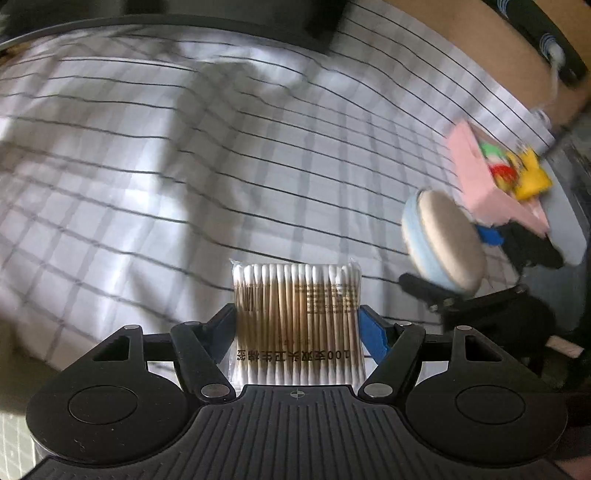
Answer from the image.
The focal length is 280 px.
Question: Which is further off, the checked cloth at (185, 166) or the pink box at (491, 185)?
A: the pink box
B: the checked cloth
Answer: A

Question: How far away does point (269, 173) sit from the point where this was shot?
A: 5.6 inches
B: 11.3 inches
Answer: B

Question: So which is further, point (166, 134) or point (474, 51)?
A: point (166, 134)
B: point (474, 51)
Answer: B

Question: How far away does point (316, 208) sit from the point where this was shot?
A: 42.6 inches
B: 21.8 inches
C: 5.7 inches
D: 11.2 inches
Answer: D

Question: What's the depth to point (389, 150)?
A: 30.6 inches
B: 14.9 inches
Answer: B

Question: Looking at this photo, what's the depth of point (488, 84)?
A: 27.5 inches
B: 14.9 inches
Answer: B

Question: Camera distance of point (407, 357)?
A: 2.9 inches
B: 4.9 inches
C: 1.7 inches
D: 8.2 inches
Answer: A

